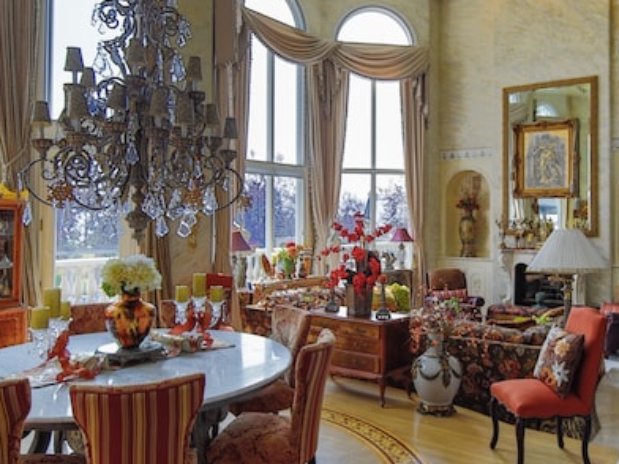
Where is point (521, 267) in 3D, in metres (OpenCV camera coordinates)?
(3.59, 0.60, 9.40)

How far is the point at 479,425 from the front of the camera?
4.30 meters

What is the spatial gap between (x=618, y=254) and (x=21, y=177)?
26.9ft

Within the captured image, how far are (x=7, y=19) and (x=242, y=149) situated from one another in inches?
119

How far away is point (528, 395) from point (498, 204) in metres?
6.69

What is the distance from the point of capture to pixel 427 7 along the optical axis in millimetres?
10143

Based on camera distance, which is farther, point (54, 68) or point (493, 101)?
point (493, 101)

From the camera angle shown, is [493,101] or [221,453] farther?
[493,101]

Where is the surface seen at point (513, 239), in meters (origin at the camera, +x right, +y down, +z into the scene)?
(3.46, 0.12, 9.44)

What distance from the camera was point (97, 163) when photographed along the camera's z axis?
3620mm

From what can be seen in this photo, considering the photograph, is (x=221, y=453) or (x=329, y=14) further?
(x=329, y=14)

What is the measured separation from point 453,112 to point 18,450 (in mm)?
9243

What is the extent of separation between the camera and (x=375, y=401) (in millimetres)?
4994

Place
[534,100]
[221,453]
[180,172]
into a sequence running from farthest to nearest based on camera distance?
[534,100] > [180,172] > [221,453]

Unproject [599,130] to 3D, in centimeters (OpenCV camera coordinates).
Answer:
(459, -161, 880)

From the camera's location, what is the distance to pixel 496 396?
12.3 feet

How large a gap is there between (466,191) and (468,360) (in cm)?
619

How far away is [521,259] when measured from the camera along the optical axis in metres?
9.35

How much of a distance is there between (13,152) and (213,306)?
322 centimetres

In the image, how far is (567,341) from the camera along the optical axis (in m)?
3.50

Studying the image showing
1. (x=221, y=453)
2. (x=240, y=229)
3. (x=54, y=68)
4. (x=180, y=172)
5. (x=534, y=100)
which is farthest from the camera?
(x=534, y=100)

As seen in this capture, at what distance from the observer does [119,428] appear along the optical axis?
6.97 ft

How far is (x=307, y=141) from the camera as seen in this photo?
9.14m
